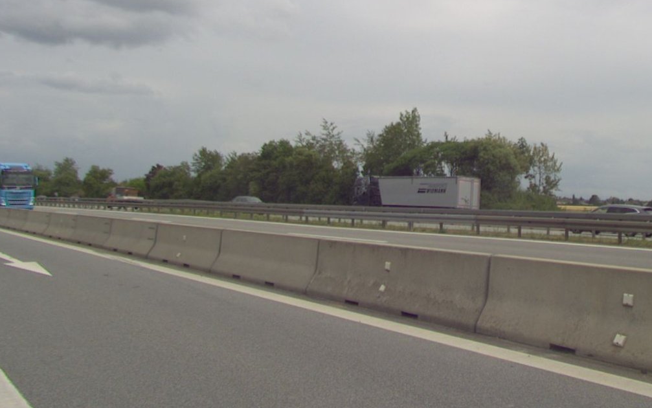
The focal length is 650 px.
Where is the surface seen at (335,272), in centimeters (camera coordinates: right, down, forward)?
(15, 95, 937)

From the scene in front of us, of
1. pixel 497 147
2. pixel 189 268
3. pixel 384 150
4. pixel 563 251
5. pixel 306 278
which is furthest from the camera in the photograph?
pixel 384 150

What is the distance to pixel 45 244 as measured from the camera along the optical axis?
70.6ft

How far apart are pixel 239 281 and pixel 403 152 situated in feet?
209

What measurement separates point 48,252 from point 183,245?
5.62 meters

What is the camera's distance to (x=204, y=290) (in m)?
10.7

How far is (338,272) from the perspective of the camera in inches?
366

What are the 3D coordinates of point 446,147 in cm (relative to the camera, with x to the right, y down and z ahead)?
(1247, -559, 6552)

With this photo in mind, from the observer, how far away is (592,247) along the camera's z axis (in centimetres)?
1813

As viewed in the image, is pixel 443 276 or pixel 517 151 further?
pixel 517 151

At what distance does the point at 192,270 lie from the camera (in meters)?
13.3

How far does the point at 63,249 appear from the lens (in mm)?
19548

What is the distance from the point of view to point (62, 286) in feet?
37.0

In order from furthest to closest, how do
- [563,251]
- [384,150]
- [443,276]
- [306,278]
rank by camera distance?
[384,150] > [563,251] > [306,278] > [443,276]

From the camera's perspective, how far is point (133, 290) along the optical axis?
1077 cm

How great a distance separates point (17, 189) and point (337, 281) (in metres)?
55.9

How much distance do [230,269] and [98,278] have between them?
7.76 feet

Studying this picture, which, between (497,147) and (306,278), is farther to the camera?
(497,147)

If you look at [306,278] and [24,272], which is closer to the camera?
[306,278]

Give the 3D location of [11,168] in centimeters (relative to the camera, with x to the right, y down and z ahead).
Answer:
(-2632, -308, 6014)

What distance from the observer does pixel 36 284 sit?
38.3ft

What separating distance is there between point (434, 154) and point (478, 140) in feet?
15.7

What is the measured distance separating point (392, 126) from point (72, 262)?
6296 cm
